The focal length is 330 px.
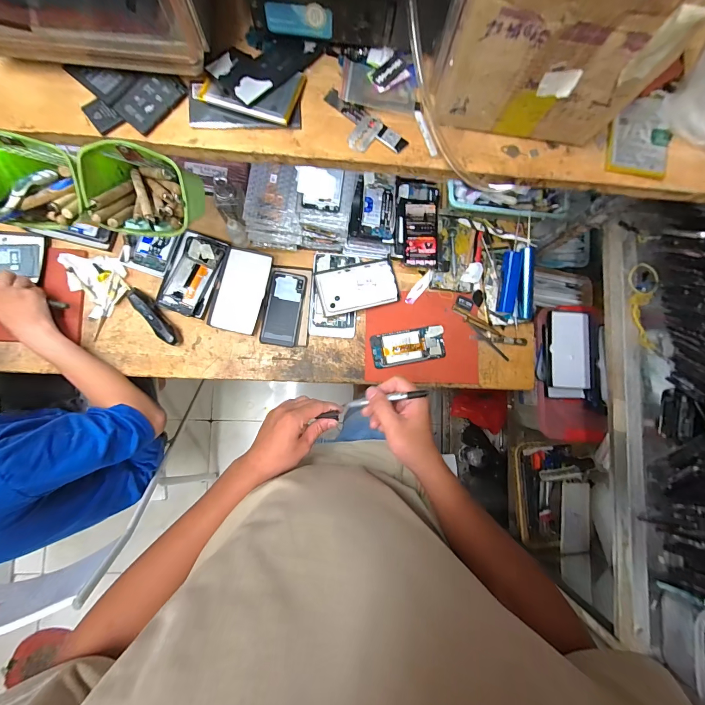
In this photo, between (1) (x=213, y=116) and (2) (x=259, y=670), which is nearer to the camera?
(2) (x=259, y=670)

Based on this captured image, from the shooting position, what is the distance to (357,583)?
0.256 meters

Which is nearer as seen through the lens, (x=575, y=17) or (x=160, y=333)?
(x=575, y=17)

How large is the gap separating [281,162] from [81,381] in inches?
23.68

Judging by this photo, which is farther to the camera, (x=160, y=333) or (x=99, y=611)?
(x=160, y=333)

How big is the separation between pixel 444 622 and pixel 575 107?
0.449m

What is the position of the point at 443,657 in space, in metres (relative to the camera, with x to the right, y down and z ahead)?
(0.058, 0.193, 0.209)

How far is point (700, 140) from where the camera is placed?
0.358 metres

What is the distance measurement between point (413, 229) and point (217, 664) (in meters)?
0.708

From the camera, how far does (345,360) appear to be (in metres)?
0.719

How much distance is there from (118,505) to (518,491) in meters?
0.941

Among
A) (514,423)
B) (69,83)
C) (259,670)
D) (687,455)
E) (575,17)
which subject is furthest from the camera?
(514,423)

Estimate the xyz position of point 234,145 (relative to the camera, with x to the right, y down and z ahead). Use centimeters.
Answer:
(-12.0, -21.0, 33.5)

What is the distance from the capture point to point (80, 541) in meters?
1.216

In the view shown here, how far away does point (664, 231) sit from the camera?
20.95 inches

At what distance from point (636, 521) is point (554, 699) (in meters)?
0.434

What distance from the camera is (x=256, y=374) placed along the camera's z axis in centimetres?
69.6

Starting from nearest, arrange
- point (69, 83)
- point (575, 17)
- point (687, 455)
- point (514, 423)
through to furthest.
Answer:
point (575, 17) → point (69, 83) → point (687, 455) → point (514, 423)

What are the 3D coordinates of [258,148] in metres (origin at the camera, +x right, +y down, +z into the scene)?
(-0.096, -0.208, 0.336)

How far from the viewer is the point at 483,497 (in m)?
1.142

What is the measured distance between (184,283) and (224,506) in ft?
1.549

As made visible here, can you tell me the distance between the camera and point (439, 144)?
1.137 feet

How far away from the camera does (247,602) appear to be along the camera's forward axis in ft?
0.798
